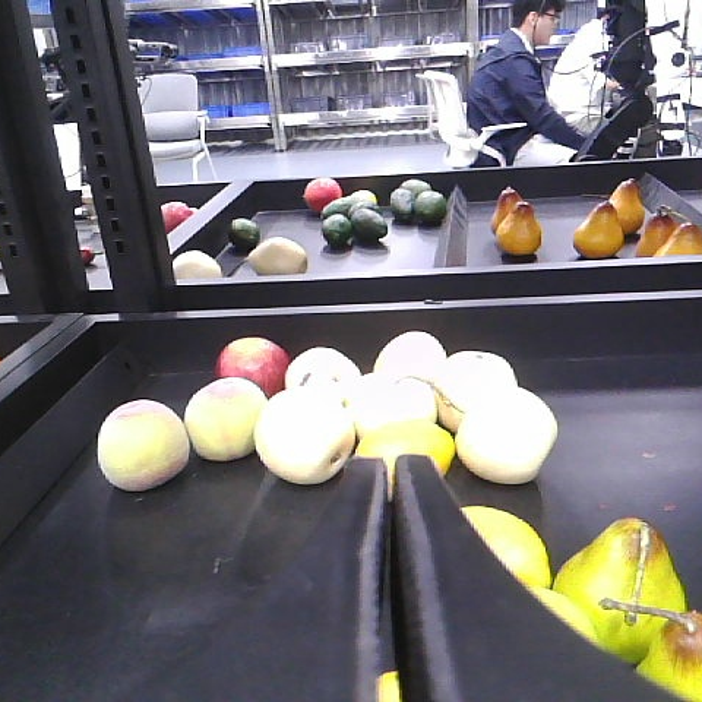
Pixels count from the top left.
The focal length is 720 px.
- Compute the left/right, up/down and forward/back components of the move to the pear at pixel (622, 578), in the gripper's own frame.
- Right 13.3 centimetres; down 20.1 centimetres; forward 22.3 centimetres.
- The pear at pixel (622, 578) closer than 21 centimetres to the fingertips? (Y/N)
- N.
